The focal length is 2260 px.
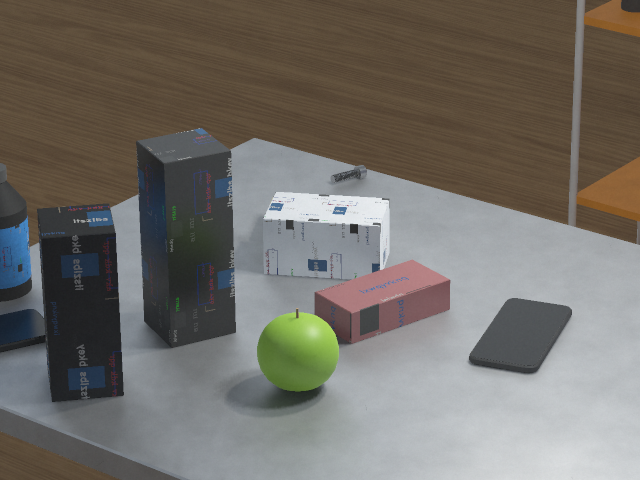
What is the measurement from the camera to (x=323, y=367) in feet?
7.143

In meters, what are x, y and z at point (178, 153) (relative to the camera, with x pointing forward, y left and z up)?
(2.234, 0.140, 0.086)

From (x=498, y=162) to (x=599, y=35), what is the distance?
2.741ft

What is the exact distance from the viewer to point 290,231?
2426mm

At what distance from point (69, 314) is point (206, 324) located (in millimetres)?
192

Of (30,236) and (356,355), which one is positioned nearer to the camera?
(356,355)

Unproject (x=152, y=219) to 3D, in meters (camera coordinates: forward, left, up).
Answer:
(2.269, 0.168, 0.021)

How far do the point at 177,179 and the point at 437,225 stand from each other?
442 mm

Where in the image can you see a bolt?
(350, 174)

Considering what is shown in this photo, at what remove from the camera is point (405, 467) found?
207.3 centimetres

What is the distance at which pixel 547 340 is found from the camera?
7.499 ft

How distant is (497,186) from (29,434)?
246.2 cm

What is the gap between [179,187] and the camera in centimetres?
222.8

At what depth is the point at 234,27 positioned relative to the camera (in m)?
5.432

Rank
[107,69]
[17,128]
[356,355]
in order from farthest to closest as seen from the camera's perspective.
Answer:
[107,69] > [17,128] > [356,355]

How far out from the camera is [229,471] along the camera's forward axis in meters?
2.069

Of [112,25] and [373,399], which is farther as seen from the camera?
[112,25]

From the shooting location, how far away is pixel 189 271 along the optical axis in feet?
7.449
